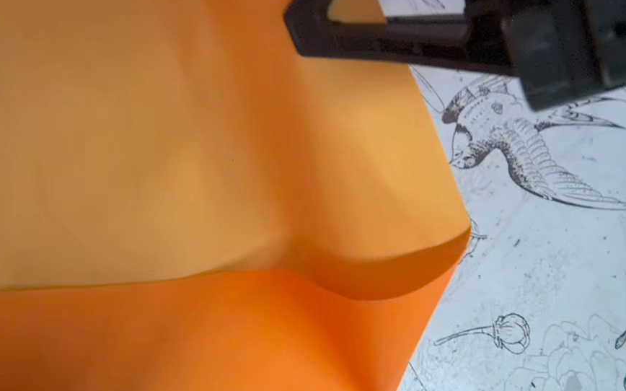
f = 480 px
Query: Which one's further back, point (x=578, y=286) or point (x=316, y=102)?
Result: point (x=578, y=286)
Query: please estimate depth for point (x=443, y=174)
Measure in cm. A rough figure will do.
Result: 16
Query: What's the z-distance of point (x=537, y=383) from the camera? Measure in cm. A rough figure will do.
Result: 24
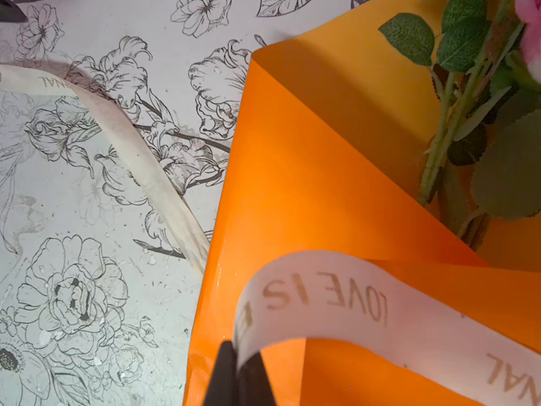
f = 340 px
Query: please estimate depth for point (x=193, y=100)
Measure in cm. A rough figure will do.
Result: 29
Query: What's the z-distance of point (x=228, y=237) from the camera? Measure in cm. A rough figure will do.
Result: 24
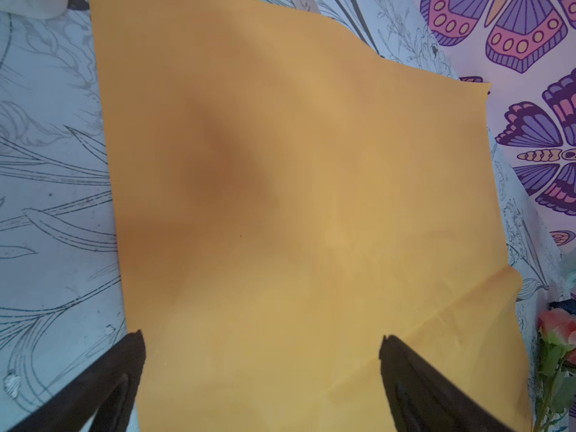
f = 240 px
Query: please estimate depth for point (x=89, y=244)
Measure in cm. A rough figure will do.
Result: 12
Query: What's the z-distance of point (x=218, y=334) from the camera? Measure in cm. A rough figure will do.
Result: 16
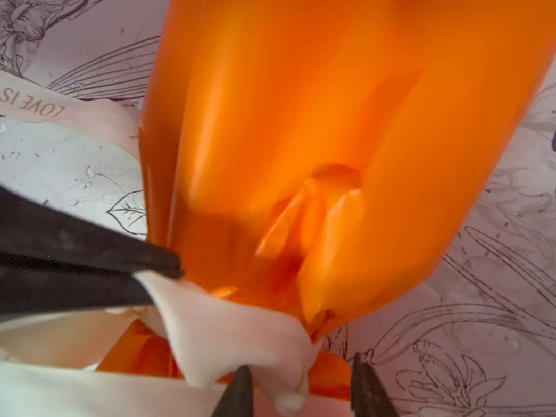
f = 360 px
Query: please estimate depth for the cream fabric ribbon at (x=237, y=341)
Measure in cm. A rough figure will do.
Result: 9
Query: What's the z-distance of the orange paper-wrapped bouquet at (x=353, y=65) from the camera? Measure in cm. A rough figure will do.
Result: 9
